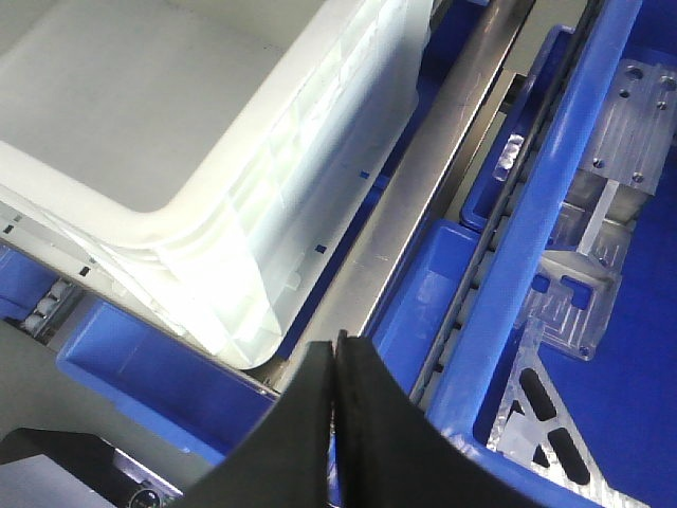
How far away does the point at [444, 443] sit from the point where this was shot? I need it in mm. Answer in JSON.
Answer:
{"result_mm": 76}
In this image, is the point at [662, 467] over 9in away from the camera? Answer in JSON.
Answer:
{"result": true}
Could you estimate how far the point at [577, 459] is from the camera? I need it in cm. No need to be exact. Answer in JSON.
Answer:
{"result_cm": 33}
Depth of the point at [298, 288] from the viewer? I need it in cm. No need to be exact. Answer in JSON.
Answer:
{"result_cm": 37}
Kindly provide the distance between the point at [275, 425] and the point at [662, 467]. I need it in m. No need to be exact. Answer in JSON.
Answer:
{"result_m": 0.36}
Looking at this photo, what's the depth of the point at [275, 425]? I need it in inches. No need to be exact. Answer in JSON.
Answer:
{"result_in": 3}
